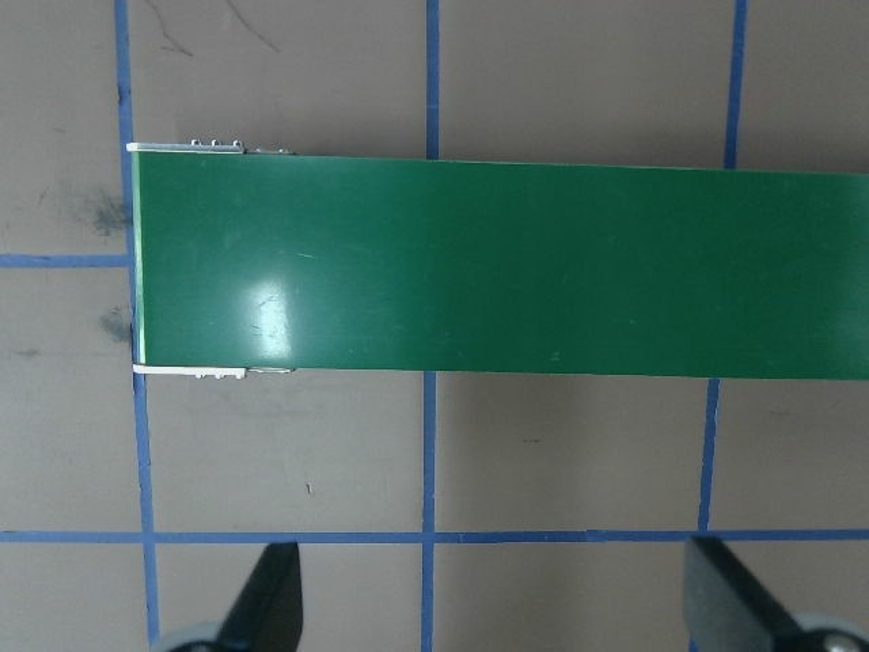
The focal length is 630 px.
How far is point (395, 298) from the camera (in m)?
0.447
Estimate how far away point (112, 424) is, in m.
0.525
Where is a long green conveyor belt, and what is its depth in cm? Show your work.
Pixel: (279, 261)
Edge pixels: (499, 370), (502, 164)
Apparent size = √((502 − 499)² + (370 − 164)²) = 206 px
Real size ≈ 14.6 cm
Distance = focal length × real size / apparent size = 630 × 14.6 / 206 = 44.7 cm
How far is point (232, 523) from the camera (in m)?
0.538
